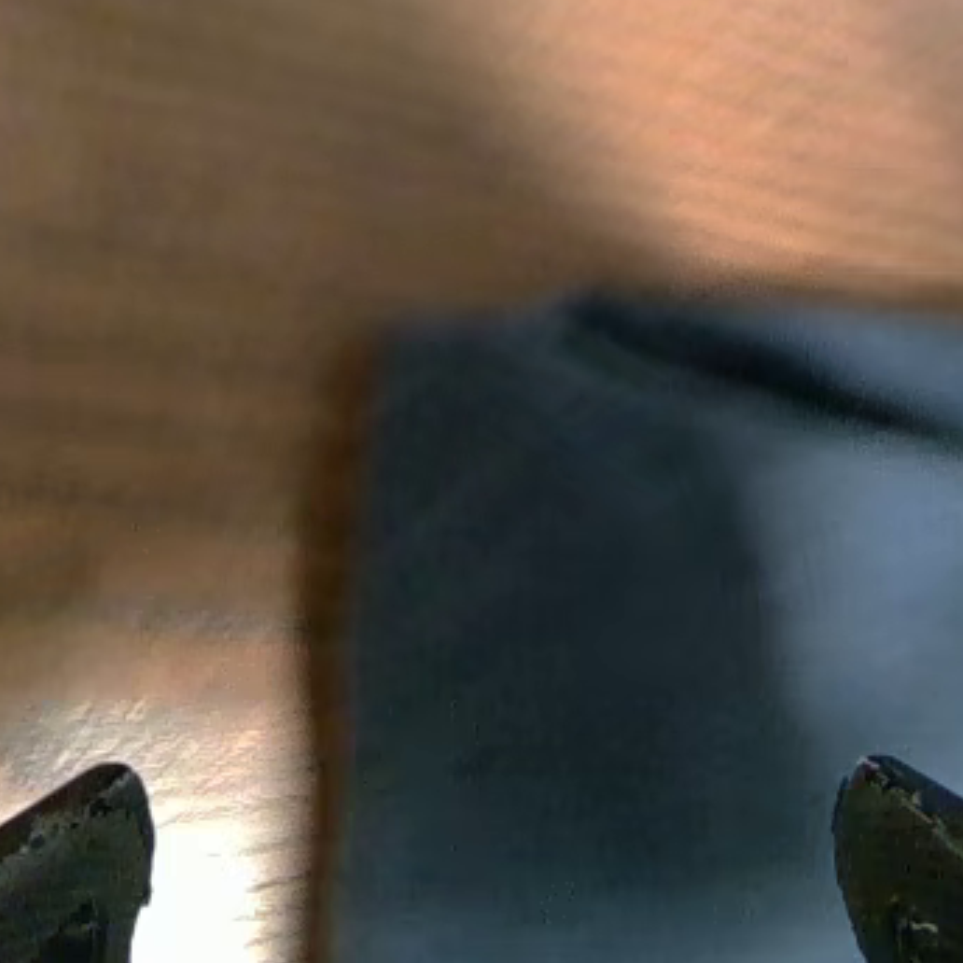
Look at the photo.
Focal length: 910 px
I need the approach-axis distance from the fingertips to the navy cloth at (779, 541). Use inches. Number only.

3.2

Should you shift left or right to be lined up with the navy cloth?

right

